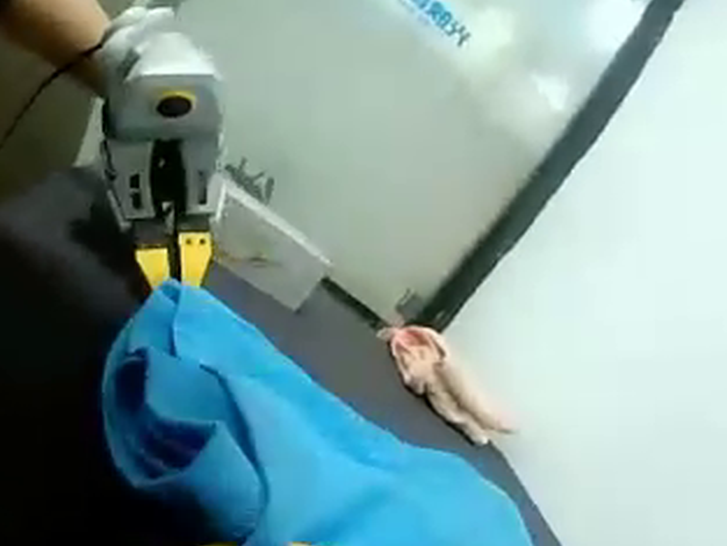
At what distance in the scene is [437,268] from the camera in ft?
3.356

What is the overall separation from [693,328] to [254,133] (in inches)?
30.43

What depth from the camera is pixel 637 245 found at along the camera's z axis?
28.86 inches

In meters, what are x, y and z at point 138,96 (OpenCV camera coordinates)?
(-0.126, -0.106, 0.250)

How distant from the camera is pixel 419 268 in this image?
1.013m

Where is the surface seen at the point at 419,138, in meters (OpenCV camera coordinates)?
(0.111, -0.256, 0.908)

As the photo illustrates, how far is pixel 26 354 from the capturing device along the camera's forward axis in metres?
0.170

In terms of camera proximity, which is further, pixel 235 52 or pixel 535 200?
pixel 535 200

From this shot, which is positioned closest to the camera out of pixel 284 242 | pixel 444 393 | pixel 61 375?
pixel 61 375

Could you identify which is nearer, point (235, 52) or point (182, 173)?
point (182, 173)

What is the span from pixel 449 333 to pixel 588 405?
383 mm

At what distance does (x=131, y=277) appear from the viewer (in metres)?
0.315

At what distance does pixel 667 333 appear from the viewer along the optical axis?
1.990 feet

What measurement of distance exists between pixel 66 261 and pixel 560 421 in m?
0.674

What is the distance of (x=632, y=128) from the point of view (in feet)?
2.876

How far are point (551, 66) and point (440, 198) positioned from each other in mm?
389

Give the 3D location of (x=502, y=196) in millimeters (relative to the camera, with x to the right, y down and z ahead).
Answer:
(297, -163, 1000)

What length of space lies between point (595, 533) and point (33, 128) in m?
1.110

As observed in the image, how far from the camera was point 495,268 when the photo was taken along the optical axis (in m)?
0.990

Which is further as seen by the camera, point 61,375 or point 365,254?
point 365,254

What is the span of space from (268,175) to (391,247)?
0.927ft

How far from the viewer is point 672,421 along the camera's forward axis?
528mm

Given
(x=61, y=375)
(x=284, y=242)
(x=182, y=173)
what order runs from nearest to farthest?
1. (x=61, y=375)
2. (x=182, y=173)
3. (x=284, y=242)
